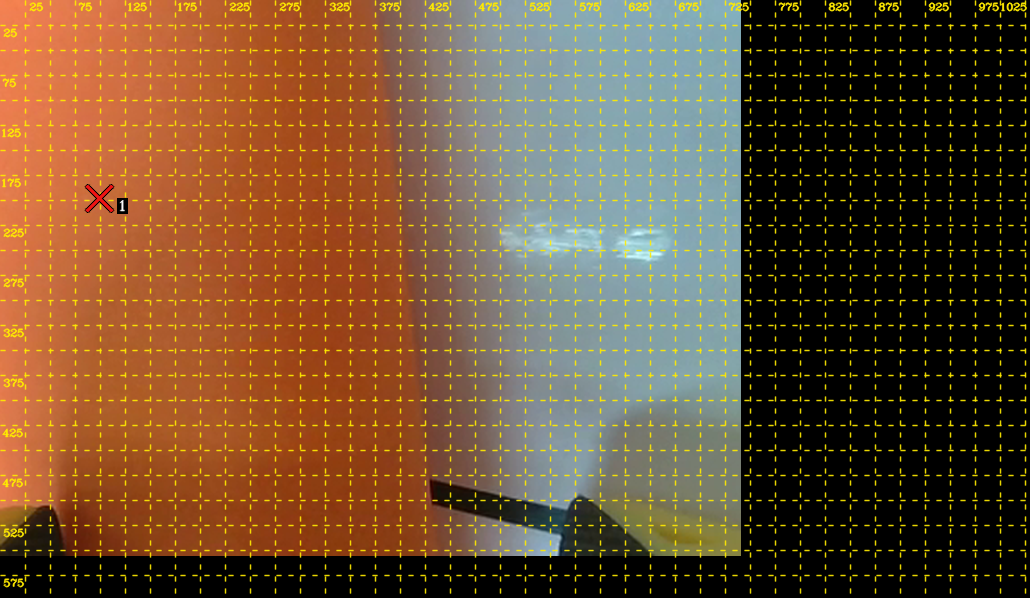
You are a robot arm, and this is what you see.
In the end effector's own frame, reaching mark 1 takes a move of 1.0 in left, 1.7 in up and 0.6 in forward.
